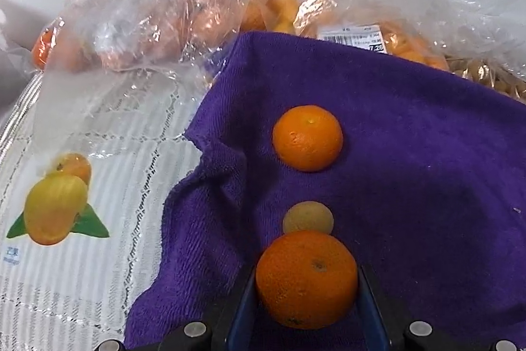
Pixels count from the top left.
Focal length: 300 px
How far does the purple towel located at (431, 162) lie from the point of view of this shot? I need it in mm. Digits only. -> 202
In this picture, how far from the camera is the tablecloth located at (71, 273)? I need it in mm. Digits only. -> 122
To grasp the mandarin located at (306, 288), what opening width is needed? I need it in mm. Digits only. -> 37
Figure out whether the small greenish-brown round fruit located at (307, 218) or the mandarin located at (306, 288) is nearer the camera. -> mandarin
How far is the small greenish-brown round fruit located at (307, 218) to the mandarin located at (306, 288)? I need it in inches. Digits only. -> 2.0
